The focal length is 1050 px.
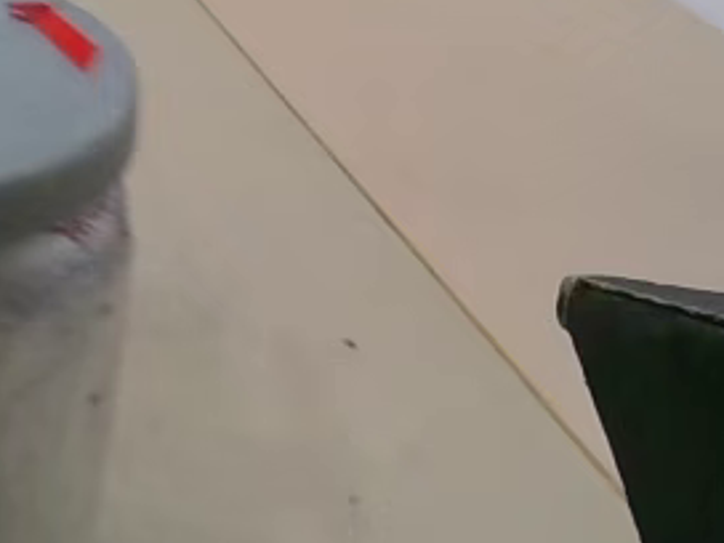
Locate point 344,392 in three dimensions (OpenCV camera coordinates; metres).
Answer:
(-0.006, 0.037, 0.332)

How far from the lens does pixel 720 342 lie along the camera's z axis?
8.4cm

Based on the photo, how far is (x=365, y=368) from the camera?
0.345 m

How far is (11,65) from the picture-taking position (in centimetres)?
12.2

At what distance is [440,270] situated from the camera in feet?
1.331

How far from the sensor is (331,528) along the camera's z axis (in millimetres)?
288

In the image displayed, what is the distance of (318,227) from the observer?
0.401 meters

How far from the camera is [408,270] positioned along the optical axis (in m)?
0.399

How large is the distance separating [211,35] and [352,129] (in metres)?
0.092

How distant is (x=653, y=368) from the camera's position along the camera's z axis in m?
0.094

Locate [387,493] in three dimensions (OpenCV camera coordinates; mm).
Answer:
(6, 62, 306)

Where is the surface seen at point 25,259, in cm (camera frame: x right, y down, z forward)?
(-3.8, -0.1, 11.6)

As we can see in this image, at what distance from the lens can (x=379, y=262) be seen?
39.6 cm
